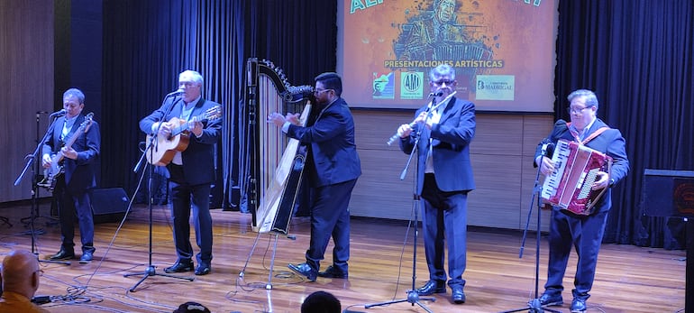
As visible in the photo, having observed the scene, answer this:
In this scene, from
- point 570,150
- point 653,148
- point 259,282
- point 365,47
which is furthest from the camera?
point 365,47

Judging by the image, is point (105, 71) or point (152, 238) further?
point (105, 71)

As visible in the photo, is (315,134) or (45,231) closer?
(315,134)

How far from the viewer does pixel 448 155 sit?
529 centimetres

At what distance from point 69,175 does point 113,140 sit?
4.68 metres

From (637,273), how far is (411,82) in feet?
12.0

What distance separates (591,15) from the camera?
324 inches

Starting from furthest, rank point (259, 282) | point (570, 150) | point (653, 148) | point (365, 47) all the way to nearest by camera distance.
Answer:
point (365, 47) > point (653, 148) > point (259, 282) > point (570, 150)

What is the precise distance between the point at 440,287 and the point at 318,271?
105 centimetres

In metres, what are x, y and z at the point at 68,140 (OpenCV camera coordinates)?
(-2.34, -0.14, 6.53)

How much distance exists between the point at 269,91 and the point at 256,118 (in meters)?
0.22

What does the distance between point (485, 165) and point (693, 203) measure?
15.8ft

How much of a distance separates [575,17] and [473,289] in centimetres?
380

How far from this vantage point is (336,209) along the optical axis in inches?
234

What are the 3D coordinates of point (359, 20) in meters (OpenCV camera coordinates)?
(0.15, -1.67, 9.52)

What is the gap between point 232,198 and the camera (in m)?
10.3

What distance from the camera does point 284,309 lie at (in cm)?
514

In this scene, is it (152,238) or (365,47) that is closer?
(152,238)

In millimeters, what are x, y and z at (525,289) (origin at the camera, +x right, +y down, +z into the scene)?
(1366, 1012, 5930)

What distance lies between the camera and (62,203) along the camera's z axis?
22.0 feet

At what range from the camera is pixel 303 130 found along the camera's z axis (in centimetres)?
565

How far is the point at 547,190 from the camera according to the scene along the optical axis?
5012 millimetres

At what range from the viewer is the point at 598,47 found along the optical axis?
323 inches
